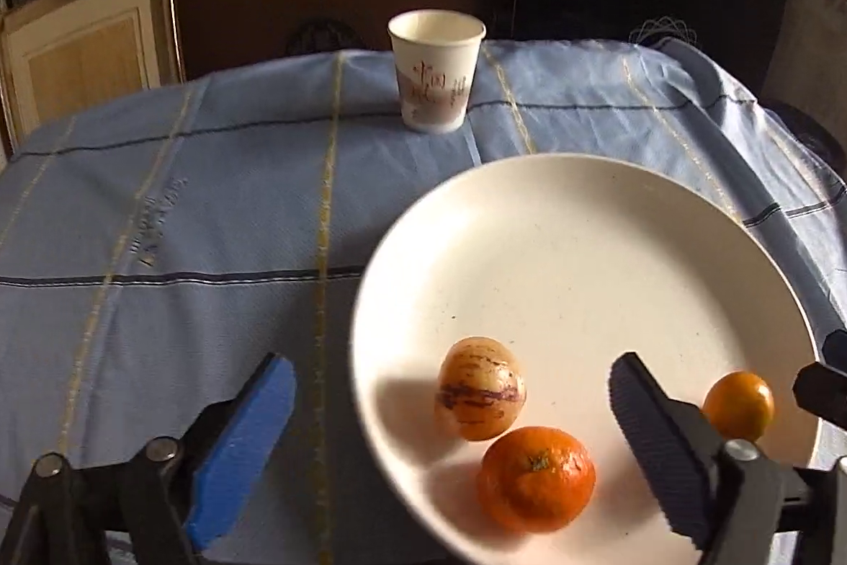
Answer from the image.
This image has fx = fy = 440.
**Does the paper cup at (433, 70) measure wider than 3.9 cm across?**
Yes.

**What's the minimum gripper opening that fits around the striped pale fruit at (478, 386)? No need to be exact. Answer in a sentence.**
The striped pale fruit at (478, 386) has a width of 3 cm.

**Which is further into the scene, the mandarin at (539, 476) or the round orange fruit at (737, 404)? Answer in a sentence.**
Of the mandarin at (539, 476) and the round orange fruit at (737, 404), the more distant from the viewpoint is the round orange fruit.

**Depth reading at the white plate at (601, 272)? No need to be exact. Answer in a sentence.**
The distance between the lens and the white plate at (601, 272) is 26 cm.

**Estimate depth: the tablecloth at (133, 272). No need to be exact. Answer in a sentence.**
In camera coordinates, the tablecloth at (133, 272) has a depth of 24 cm.

